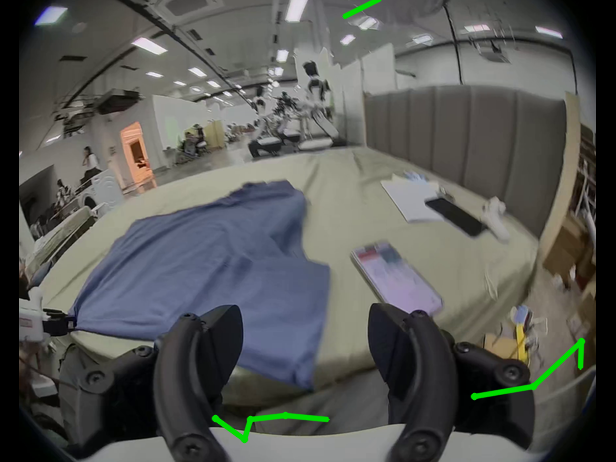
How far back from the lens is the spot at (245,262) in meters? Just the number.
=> 0.290
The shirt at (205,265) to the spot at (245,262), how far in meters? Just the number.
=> 0.084
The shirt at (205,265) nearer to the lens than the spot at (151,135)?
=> Yes
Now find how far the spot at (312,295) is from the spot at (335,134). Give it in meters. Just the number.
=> 2.776
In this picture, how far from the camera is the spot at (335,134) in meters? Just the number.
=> 2.529
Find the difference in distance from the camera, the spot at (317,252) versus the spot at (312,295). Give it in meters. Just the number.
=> 0.086
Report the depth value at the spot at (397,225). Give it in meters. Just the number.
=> 0.360
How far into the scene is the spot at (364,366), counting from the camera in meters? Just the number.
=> 0.168
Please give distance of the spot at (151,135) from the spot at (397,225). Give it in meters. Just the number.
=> 8.464
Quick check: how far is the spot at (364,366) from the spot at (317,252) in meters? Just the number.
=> 0.198
